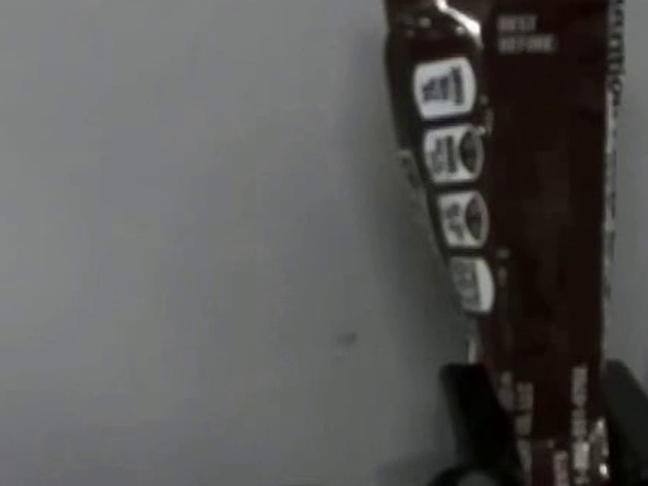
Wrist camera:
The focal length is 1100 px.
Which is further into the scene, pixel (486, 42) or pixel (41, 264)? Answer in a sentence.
Comparing pixel (486, 42) with pixel (41, 264), the object at greater depth is pixel (41, 264).
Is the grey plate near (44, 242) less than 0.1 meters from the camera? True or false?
false
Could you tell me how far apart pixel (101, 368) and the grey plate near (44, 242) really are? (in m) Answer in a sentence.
As the crow flies, pixel (101, 368) to the grey plate near (44, 242) is 0.023 meters.
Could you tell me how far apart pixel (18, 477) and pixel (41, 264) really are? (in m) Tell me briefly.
Straight-line distance, pixel (18, 477) to pixel (41, 264): 0.037 meters.
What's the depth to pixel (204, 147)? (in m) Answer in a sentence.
The depth of pixel (204, 147) is 0.186 meters.
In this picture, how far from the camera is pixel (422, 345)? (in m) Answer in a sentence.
As far as I can tell, pixel (422, 345) is 0.195 meters from the camera.
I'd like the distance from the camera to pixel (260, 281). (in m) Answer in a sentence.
Looking through the camera, pixel (260, 281) is about 0.190 meters away.
